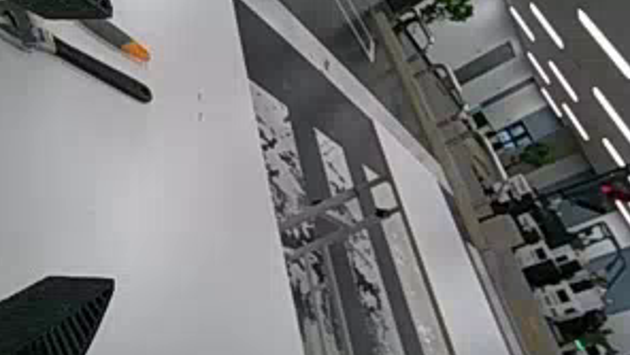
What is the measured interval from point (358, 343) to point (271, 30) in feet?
7.12

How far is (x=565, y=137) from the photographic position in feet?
30.66

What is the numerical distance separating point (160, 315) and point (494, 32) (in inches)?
352.64

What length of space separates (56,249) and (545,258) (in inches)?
358.31

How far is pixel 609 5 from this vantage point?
17.727 ft

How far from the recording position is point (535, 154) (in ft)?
31.16

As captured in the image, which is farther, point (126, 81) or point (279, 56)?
point (279, 56)

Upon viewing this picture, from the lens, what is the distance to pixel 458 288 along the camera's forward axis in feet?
4.69

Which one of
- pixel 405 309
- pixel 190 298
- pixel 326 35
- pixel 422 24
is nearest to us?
pixel 190 298

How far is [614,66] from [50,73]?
7.61 m

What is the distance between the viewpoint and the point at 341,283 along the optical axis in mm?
2482

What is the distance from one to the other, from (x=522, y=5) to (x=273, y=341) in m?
8.90

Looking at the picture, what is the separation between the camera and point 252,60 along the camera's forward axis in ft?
9.12

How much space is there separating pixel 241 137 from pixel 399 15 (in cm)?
818.2

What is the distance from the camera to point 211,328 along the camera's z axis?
472 millimetres

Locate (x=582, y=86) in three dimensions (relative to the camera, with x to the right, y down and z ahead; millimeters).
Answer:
(4619, -1603, 8243)

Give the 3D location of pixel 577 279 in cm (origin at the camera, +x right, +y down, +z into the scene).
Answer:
(464.1, 179.8, 866.9)

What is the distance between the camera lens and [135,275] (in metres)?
0.42

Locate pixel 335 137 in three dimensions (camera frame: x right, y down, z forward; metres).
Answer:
(0.142, -0.303, 3.435)

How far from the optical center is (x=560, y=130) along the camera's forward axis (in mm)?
9312

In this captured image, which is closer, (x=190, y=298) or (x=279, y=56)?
(x=190, y=298)

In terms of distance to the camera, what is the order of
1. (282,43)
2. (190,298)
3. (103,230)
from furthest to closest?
1. (282,43)
2. (190,298)
3. (103,230)
